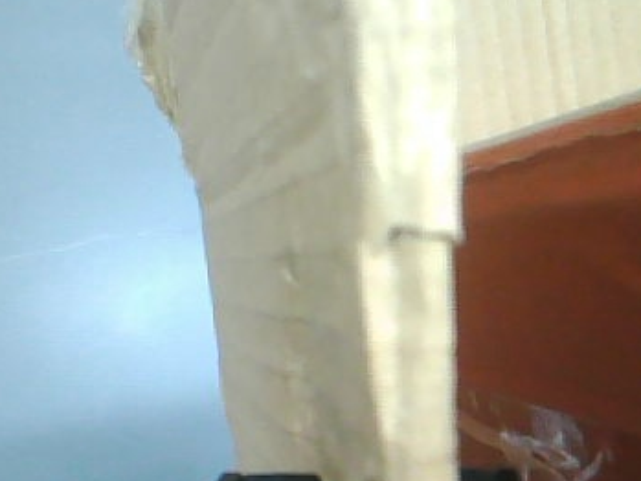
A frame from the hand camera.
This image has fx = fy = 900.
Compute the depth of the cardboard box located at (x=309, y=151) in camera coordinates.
10.7 cm
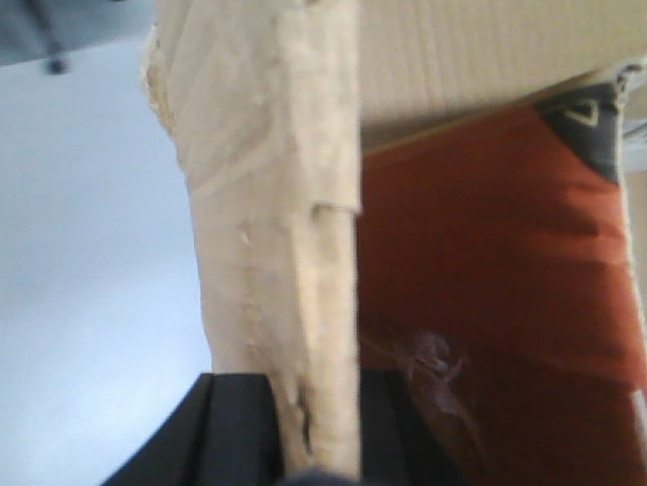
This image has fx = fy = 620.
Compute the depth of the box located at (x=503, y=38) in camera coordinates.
30.2 cm
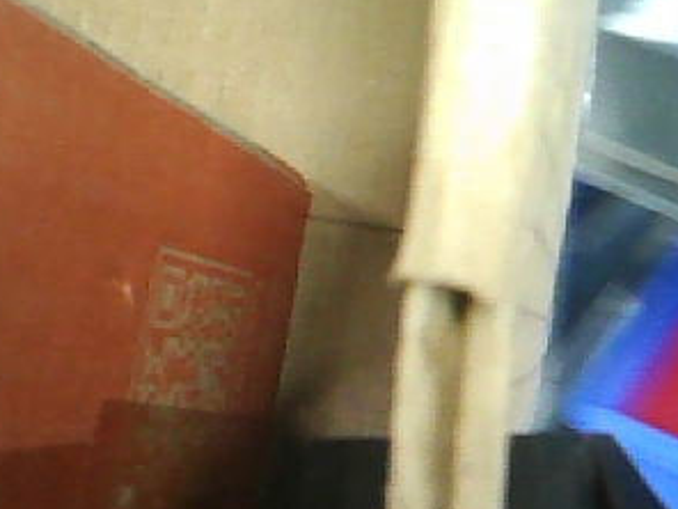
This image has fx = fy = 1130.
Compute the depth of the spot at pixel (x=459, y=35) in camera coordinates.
8.1 cm
